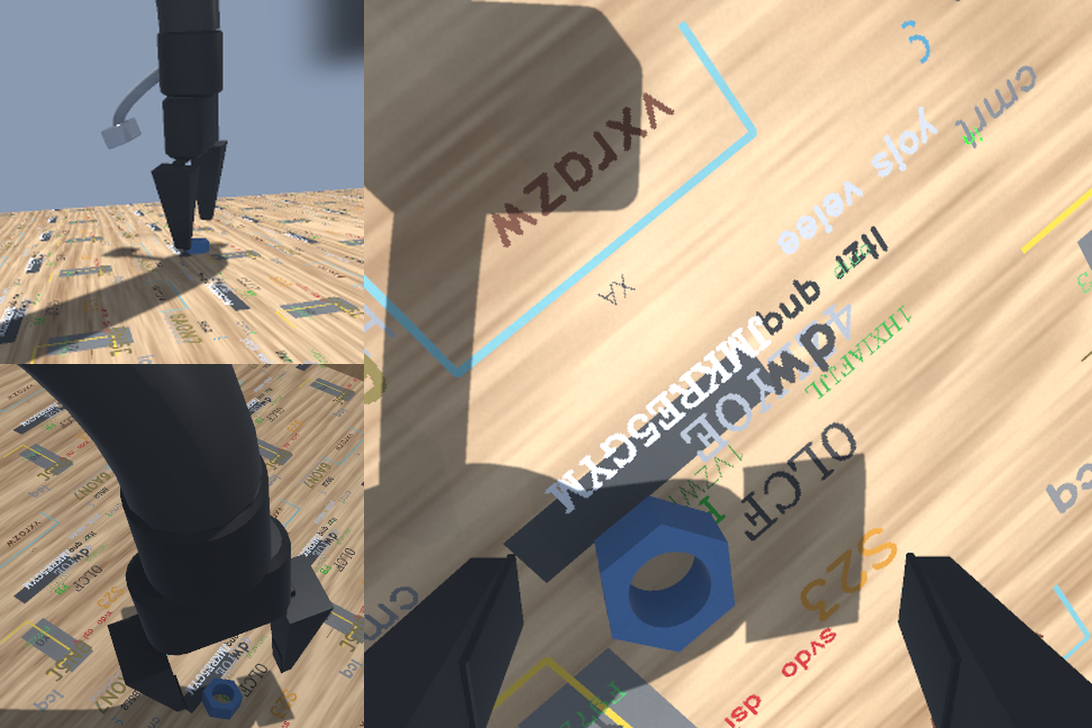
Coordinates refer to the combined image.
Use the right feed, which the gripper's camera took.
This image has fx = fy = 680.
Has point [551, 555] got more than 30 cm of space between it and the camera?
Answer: no
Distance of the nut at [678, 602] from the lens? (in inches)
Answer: 5.7 in
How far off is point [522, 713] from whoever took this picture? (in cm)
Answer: 14.9 cm
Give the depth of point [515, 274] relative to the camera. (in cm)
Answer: 12.7 cm
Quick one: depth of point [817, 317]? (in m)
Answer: 0.146 m
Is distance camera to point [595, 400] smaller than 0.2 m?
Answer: yes
